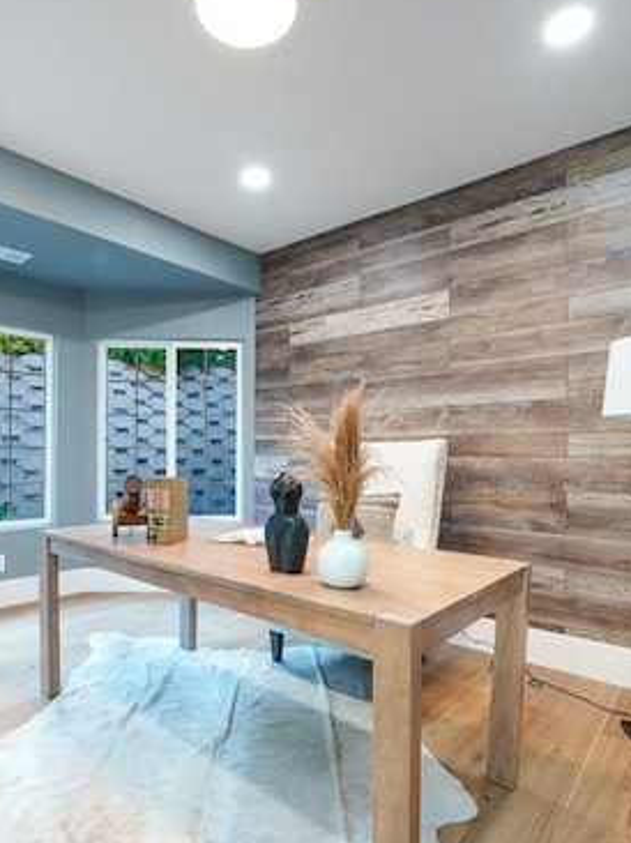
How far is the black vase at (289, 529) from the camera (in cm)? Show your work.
Edge pixels: (286, 471), (286, 574)
Real size ≈ 30.2 cm
Size in pixels = 574 − 471 = 103 px
Focal length ≈ 540 px
Depth = focal length × real size ÷ size in pixels = 540 × 30.2 ÷ 103 = 158.3 cm
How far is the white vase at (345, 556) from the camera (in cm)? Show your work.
Edge pixels: (342, 529), (342, 589)
Real size ≈ 15.4 cm
Size in pixels = 589 − 529 = 60 px
Depth = focal length × real size ÷ size in pixels = 540 × 15.4 ÷ 60 = 138.6 cm
